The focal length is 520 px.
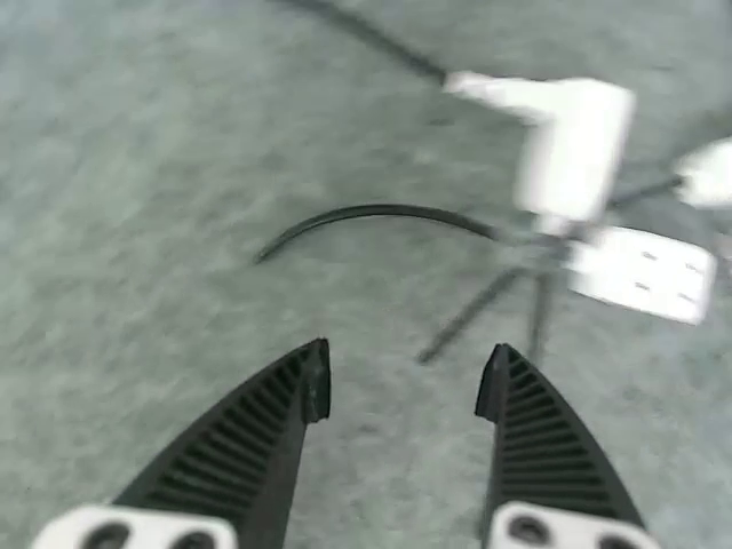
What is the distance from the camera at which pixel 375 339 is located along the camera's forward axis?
0.210m

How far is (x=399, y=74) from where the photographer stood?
8.01 inches

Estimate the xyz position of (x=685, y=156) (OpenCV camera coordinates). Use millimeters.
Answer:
(139, -49, 224)

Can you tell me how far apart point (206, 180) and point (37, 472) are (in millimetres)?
126

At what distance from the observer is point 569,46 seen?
0.699 feet

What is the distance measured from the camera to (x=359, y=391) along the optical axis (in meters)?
0.211

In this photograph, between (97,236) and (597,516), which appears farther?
(97,236)

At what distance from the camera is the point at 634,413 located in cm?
23.0

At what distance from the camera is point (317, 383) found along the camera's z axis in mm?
119

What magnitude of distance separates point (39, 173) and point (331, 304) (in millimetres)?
116

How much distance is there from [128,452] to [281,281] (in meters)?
0.087

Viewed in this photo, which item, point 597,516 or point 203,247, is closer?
point 597,516

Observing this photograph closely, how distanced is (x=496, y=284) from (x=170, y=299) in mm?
130

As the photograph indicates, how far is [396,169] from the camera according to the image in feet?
0.676

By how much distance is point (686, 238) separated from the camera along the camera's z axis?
0.227 metres

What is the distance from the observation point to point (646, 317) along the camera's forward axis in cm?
22.7

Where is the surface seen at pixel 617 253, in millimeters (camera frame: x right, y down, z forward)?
(102, -7, 208)

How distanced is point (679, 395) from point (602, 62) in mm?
149

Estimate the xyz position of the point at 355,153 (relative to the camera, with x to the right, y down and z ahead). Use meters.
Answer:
(-0.003, -0.046, 0.203)

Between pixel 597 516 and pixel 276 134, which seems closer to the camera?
pixel 597 516
